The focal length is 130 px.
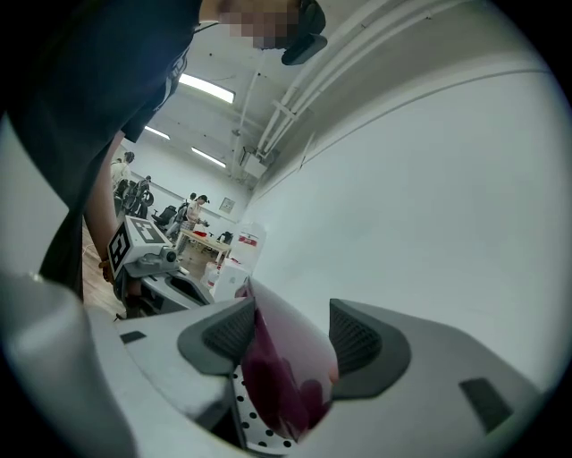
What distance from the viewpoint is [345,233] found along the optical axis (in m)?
0.57

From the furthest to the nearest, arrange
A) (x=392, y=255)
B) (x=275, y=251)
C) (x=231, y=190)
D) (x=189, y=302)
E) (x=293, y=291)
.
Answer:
(x=231, y=190), (x=275, y=251), (x=293, y=291), (x=392, y=255), (x=189, y=302)

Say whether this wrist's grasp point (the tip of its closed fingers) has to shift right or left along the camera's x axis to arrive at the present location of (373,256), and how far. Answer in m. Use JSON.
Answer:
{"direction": "right", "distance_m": 0.293}

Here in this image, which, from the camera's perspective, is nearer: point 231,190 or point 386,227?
point 386,227

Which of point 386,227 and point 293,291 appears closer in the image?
point 386,227

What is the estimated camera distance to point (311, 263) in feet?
2.20

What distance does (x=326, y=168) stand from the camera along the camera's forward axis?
1.01m

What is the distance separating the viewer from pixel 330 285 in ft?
1.68

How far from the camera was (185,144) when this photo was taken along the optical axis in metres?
3.24

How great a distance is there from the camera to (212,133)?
2764 millimetres

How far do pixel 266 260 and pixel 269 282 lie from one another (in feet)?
0.88

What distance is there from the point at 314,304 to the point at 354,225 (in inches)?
14.84

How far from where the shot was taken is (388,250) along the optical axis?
37.5cm

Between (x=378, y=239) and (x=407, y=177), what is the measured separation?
27.2 centimetres

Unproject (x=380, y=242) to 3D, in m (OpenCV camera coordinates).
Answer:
(0.313, 0.039, 0.411)

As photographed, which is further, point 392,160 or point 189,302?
point 392,160

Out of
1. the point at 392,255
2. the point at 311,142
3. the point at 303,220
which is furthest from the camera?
the point at 311,142

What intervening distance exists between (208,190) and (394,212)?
4812mm

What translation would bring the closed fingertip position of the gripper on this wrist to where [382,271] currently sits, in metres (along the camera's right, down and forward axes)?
(0.298, 0.072, 0.257)

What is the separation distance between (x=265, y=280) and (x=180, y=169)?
4.78 metres

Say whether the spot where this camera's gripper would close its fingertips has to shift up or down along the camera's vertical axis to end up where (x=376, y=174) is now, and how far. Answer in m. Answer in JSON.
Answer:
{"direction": "up", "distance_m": 0.318}

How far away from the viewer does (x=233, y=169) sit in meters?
3.64

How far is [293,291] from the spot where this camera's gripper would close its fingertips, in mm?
637

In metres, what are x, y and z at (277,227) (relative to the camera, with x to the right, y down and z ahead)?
(-0.114, -0.037, 1.350)

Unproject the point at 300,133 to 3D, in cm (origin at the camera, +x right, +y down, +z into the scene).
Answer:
(23.1, -190.2, 229.1)

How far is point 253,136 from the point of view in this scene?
2.64 metres

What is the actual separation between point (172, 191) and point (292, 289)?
4.79m
